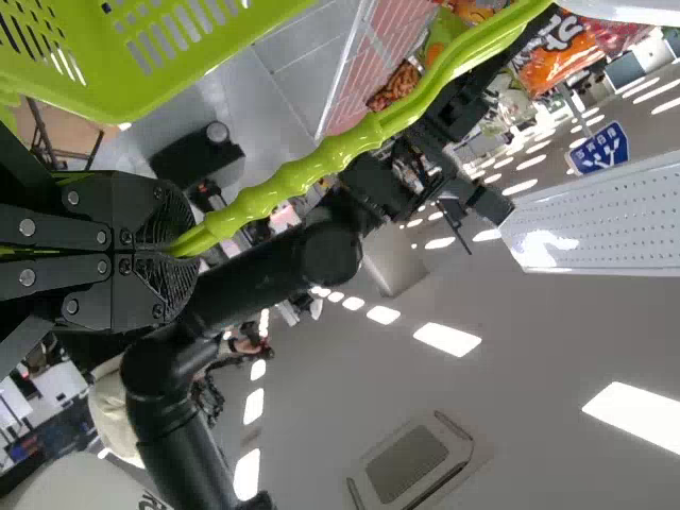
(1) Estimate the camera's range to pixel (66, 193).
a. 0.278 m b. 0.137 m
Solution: b
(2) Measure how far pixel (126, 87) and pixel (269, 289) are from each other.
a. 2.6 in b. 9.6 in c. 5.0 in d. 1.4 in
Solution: b
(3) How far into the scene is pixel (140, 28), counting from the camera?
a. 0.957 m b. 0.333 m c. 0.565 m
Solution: b
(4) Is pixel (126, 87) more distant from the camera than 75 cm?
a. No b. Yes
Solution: a
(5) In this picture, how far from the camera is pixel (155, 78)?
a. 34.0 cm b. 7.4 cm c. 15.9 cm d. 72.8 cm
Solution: a
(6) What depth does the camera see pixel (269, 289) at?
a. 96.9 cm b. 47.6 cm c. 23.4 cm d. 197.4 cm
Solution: b
